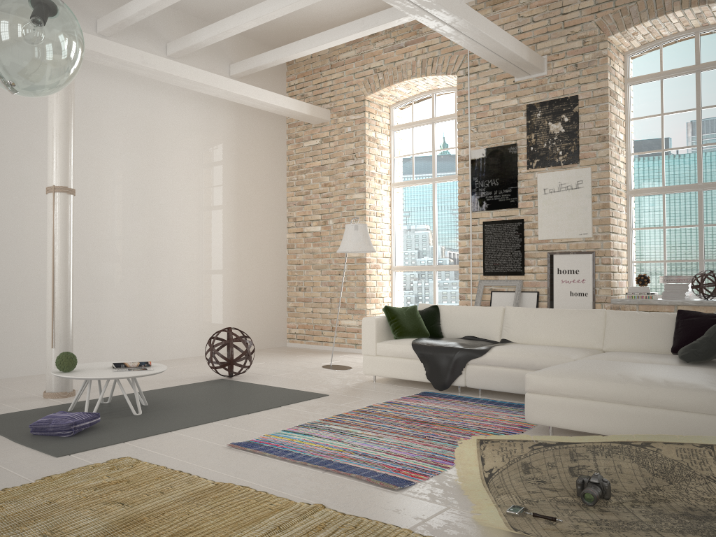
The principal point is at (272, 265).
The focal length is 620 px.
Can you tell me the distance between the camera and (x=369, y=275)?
9.09 meters

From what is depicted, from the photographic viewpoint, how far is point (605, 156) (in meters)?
6.87

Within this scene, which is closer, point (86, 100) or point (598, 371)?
point (598, 371)

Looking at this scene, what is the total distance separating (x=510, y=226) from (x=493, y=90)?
1.72 meters

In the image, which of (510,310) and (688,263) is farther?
(688,263)

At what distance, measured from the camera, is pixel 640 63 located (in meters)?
7.25

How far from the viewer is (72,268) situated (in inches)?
226

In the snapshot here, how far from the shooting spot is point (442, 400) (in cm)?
545

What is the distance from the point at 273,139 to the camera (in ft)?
32.5

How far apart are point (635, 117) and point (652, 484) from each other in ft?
18.2

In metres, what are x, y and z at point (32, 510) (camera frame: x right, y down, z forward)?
(-1.09, 1.12, 2.84)

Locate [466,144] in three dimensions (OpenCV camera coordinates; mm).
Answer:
(2493, -1549, 7986)

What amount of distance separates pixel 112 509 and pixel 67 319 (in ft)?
10.2

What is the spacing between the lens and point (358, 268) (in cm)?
912

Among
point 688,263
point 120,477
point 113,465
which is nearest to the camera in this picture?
point 120,477

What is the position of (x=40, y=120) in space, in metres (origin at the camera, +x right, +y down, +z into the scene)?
(-2.64, -1.65, 7.11)

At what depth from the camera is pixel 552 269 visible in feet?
23.7

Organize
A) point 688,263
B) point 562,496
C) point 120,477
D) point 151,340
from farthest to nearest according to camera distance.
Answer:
point 151,340
point 688,263
point 120,477
point 562,496

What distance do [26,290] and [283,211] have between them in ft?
14.5

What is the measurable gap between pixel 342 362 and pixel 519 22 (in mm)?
4703

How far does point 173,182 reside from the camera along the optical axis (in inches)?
333

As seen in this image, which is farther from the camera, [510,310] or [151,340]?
[151,340]

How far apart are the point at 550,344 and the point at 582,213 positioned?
75.5 inches
